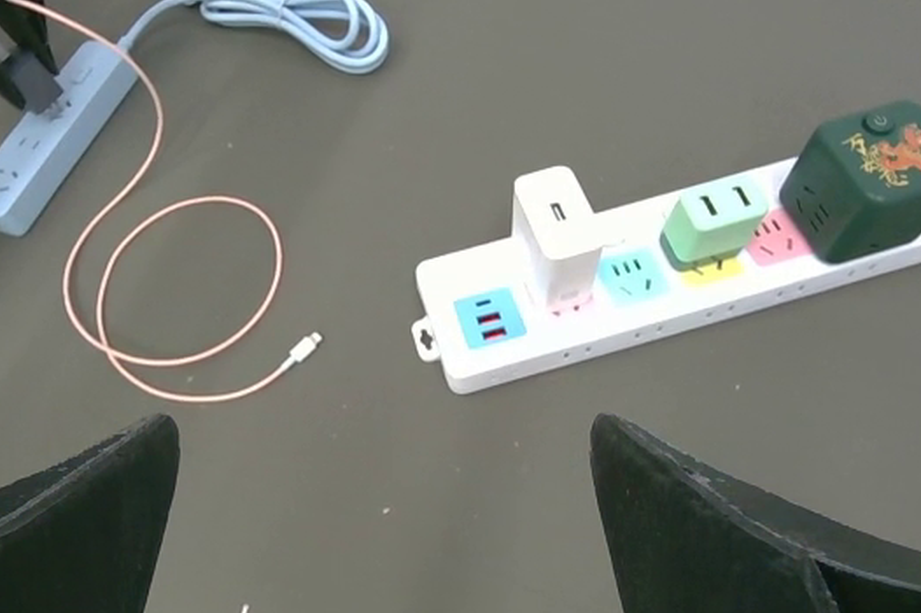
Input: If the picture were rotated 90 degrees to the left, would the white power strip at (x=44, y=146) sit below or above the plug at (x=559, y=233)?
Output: below
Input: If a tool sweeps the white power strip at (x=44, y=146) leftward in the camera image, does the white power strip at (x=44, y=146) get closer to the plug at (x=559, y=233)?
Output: no
